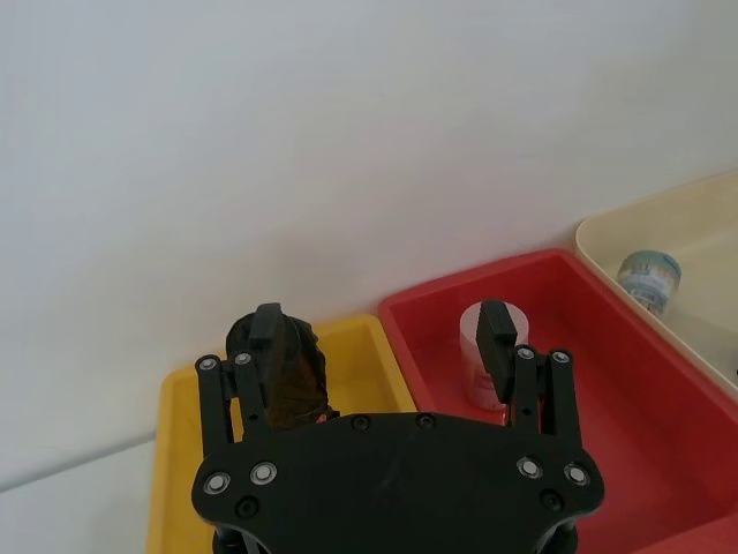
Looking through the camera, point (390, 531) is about 94 millimeters away.
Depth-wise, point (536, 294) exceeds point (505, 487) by 326 millimeters.
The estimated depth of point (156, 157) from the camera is 269 millimeters.
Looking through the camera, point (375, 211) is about 348 millimeters away.
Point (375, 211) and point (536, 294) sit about 185 millimeters from each other.
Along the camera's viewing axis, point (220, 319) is 349 millimeters out.
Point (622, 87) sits 359 millimeters from the camera.
